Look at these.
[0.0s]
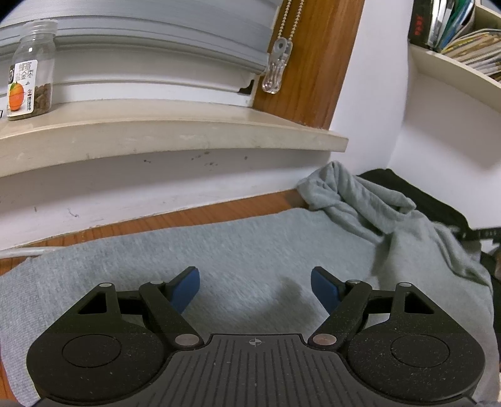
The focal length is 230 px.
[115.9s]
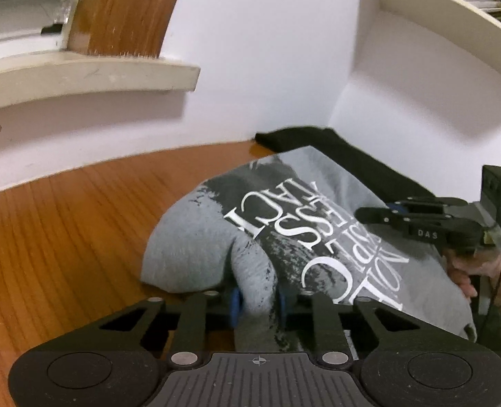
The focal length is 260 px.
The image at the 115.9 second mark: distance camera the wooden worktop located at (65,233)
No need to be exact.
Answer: Somewhere near 16 cm.
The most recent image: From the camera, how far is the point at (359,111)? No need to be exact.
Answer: About 65 cm from the camera.
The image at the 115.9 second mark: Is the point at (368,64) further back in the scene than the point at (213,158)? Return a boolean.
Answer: true
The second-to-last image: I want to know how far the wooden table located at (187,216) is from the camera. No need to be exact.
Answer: Estimated at 25 cm.
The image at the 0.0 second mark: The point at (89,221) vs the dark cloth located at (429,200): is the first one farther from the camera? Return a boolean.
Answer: false
